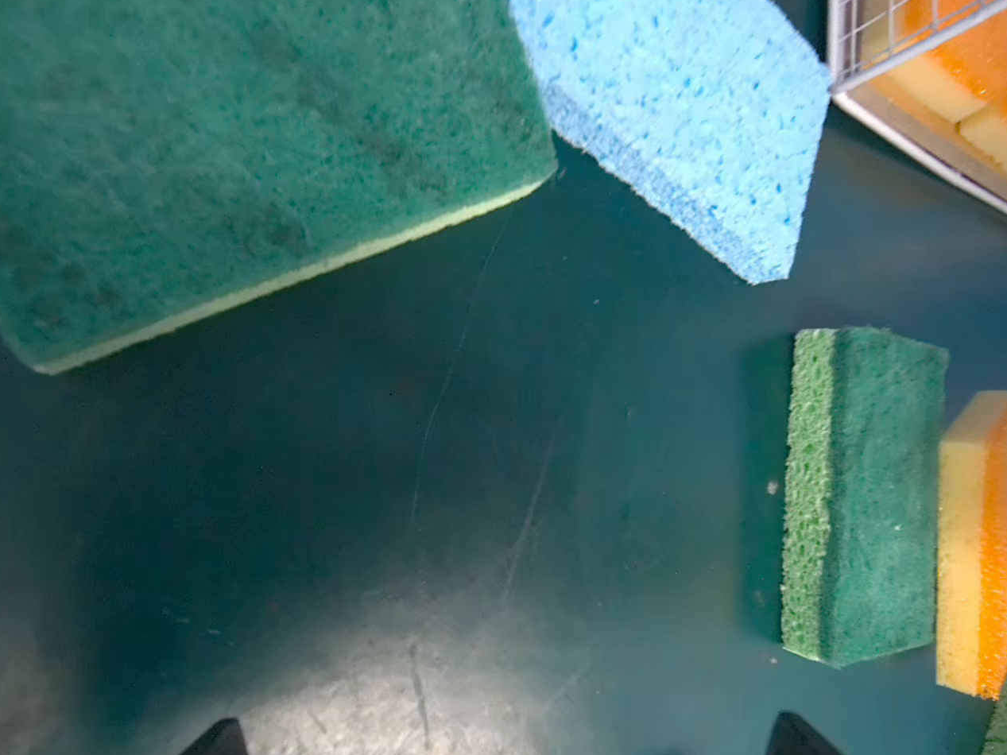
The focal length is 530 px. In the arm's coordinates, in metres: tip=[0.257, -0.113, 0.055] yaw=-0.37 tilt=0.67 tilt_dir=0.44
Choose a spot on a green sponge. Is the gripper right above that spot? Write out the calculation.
Green sponge: pixel (185, 102)
Where the gripper would land: (424, 626)
Error right in the picture ≈ -0.049 m
Error up in the picture ≈ 0.100 m
Picture right, in the arm's axes = (cos(yaw), sin(yaw)) = (cos(-0.37), sin(-0.37)) = (0.932, -0.362)
Picture up, in the arm's axes = (-sin(yaw), cos(yaw)) = (0.362, 0.932)
Move = error right × picture right + error up × picture up = -0.049 × (0.932, -0.362) + 0.100 × (0.362, 0.932) = (-0.009, 0.111) m
Goal = tip + move = (0.257, -0.113) + (-0.009, 0.111) = (0.248, -0.002) m
Length of the move = √((-0.009)² + 0.111²) = 0.111 m
Lined up (within 0.02 m)? 0.111 ≥ 0.02, so no
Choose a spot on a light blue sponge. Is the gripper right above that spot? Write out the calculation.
Light blue sponge: pixel (683, 83)
Where the gripper would land: (424, 626)
Error right in the picture ≈ 0.071 m
Error up in the picture ≈ 0.137 m
Picture right, in the arm's axes = (cos(yaw), sin(yaw)) = (cos(-0.37), sin(-0.37)) = (0.932, -0.362)
Picture up, in the arm's axes = (-sin(yaw), cos(yaw)) = (0.362, 0.932)
Move = error right × picture right + error up × picture up = 0.071 × (0.932, -0.362) + 0.137 × (0.362, 0.932) = (0.116, 0.102) m
Goal = tip + move = (0.257, -0.113) + (0.116, 0.102) = (0.373, -0.011) m
Length of the move = √(0.116² + 0.102²) = 0.154 m
Lined up (within 0.02 m)? 0.154 ≥ 0.02, so no
